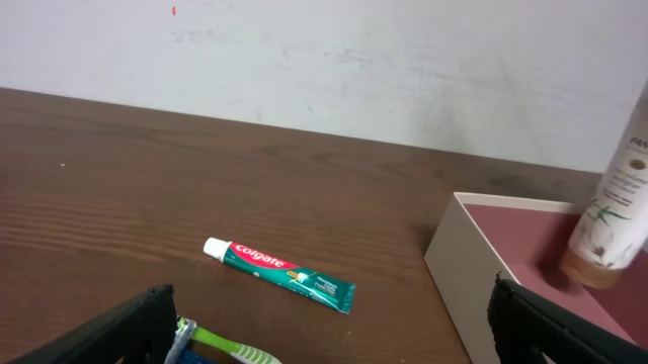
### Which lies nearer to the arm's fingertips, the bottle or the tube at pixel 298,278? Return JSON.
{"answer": "tube"}

